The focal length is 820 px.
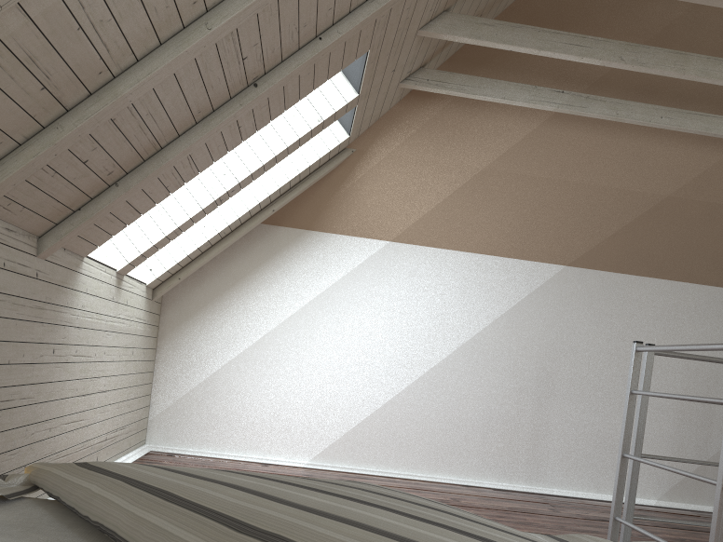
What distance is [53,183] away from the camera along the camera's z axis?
2119mm

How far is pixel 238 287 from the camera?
450 centimetres

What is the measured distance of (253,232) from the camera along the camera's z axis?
454cm

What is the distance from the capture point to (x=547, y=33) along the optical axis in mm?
3266

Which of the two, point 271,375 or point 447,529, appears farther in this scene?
point 271,375

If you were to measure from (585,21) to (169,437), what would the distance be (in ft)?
9.69

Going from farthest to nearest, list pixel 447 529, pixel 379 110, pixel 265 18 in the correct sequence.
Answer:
pixel 379 110 > pixel 265 18 > pixel 447 529

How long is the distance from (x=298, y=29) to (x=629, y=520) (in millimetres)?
2207

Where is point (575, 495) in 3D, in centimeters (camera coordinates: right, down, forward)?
(121, 126, 448)

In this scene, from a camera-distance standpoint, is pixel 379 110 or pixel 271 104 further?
pixel 379 110

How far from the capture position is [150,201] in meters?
2.82

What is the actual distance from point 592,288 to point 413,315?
3.39 feet

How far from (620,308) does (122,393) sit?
275 centimetres

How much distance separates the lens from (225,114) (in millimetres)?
2460

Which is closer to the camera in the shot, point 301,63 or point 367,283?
point 301,63

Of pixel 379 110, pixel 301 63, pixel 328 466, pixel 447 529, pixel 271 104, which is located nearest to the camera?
pixel 447 529

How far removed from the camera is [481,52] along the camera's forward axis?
4.07 metres

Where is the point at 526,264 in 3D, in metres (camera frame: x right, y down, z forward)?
(0.93, -0.04, 4.63)

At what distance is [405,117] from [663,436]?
2.30 meters

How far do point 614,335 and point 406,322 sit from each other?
119cm

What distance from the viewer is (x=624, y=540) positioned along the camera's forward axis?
3.14 m

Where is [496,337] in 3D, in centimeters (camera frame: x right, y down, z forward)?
(76, 37, 458)

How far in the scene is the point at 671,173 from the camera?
172 inches
